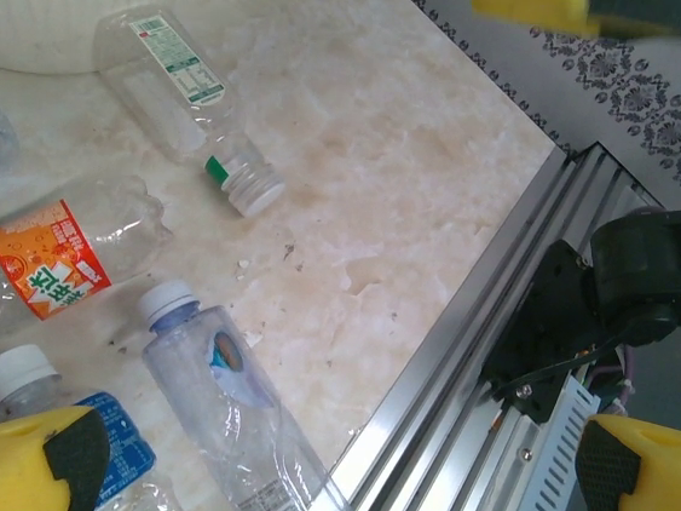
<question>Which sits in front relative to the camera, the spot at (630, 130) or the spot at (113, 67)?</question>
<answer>The spot at (113, 67)</answer>
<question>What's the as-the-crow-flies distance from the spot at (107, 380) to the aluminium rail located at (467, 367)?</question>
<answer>Roughly 274 mm</answer>
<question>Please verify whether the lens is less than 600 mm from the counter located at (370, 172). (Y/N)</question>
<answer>Y</answer>
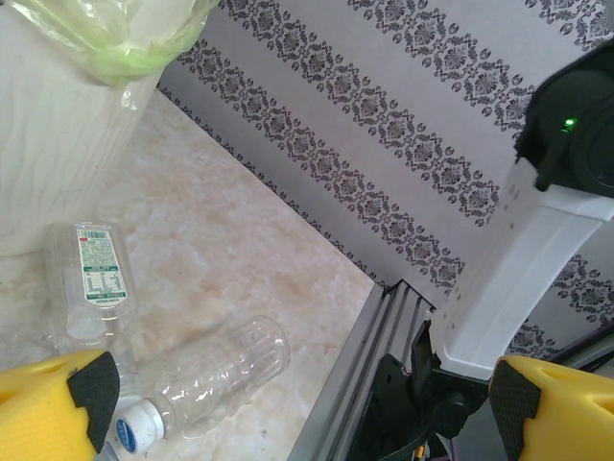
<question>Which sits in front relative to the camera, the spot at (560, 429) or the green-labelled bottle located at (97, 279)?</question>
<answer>The spot at (560, 429)</answer>
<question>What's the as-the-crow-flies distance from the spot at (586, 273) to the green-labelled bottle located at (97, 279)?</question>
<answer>Roughly 680 mm</answer>
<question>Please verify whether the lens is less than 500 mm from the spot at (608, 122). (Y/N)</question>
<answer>Y</answer>
